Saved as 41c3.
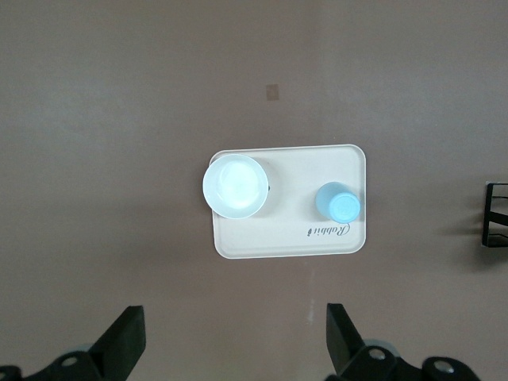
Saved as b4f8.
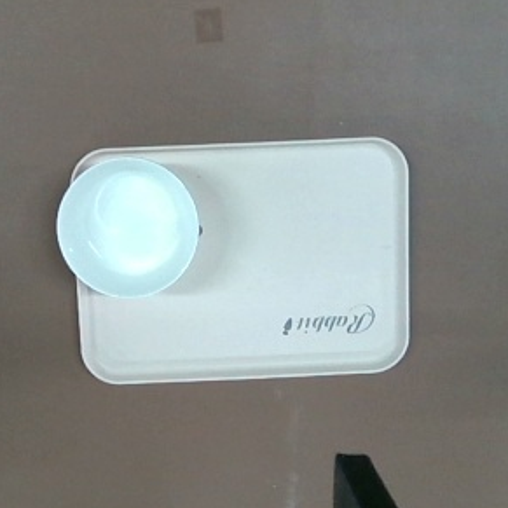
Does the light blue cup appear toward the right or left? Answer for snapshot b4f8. Left.
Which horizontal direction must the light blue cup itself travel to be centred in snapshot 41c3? Left.
